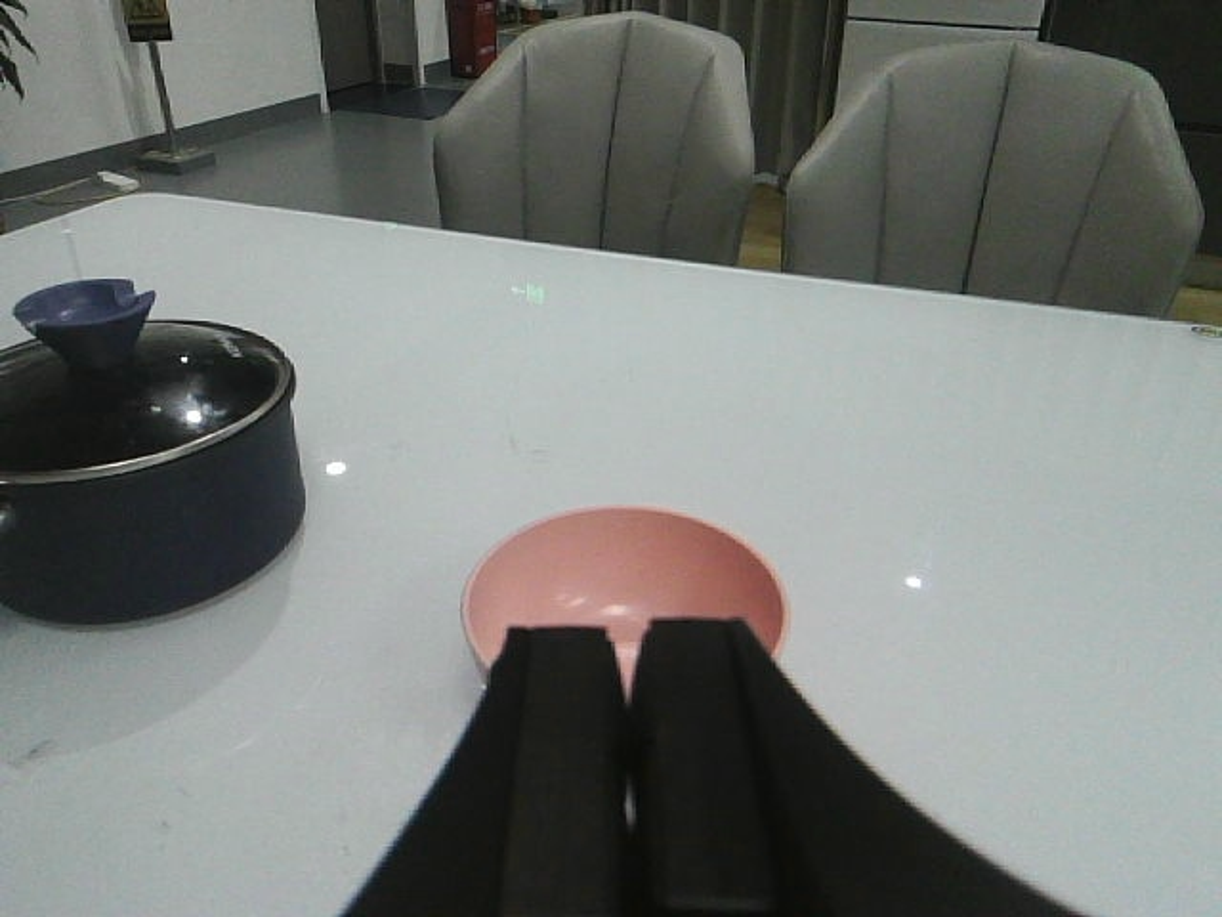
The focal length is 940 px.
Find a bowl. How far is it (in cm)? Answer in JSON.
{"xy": [613, 568], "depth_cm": 44.2}
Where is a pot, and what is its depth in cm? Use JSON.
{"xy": [149, 469], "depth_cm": 41.5}
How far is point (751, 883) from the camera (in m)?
0.08
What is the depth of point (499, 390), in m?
0.68
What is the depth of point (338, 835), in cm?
35.4
